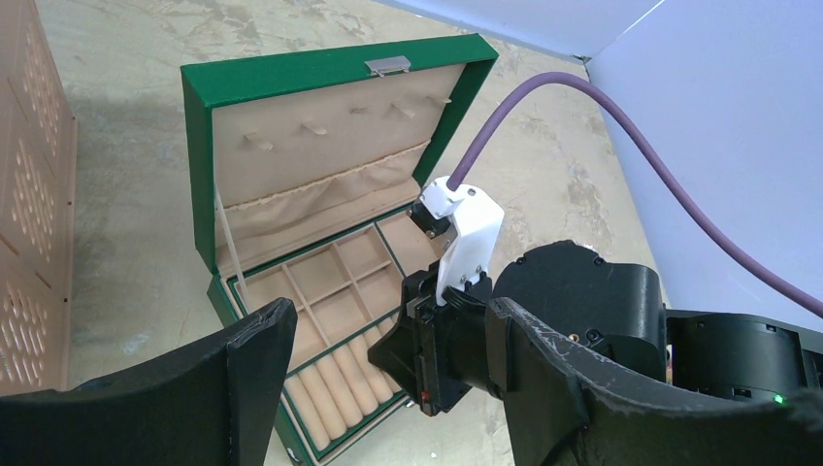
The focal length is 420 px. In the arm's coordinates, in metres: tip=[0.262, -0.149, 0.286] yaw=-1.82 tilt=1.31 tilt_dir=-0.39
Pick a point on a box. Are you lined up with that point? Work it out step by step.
Box: at (321, 126)
Going straight down, the gripper lands at: (257, 383)
Offset right in the image ~ -0.012 m, after correcting for the viewing angle (in raw pixels, the point is right of the landing spot)
Offset up in the image ~ 0.152 m
Image right, in the arm's axes = (cos(yaw), sin(yaw)) = (cos(-1.82), sin(-1.82)) = (-0.247, -0.969)
Image up, in the arm's axes = (-sin(yaw), cos(yaw)) = (0.969, -0.247)
Move = offset right * image right + offset up * image up = -0.012 * (-0.247, -0.969) + 0.152 * (0.969, -0.247) = (0.150, -0.026) m
New position = tip + move = (0.262, -0.149) + (0.150, -0.026) = (0.412, -0.175) m
Length of the move = sqrt(0.150**2 + (-0.026)**2) = 0.152 m
Lined up (within 0.02 m)? 0.152 >= 0.02, so no
